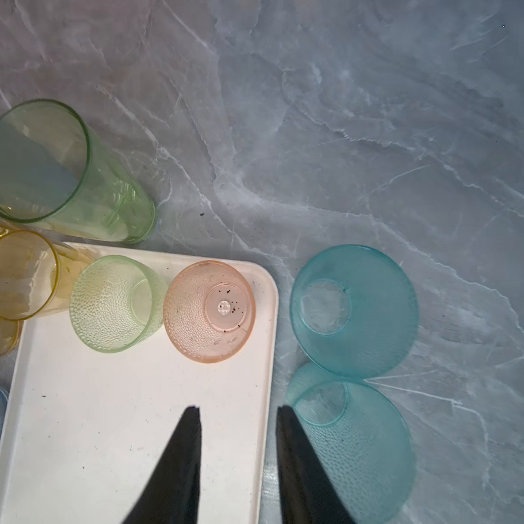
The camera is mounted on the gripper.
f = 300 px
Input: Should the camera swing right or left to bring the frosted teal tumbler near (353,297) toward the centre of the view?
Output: Right
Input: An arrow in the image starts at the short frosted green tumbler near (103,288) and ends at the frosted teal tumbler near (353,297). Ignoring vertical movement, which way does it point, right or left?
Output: Right
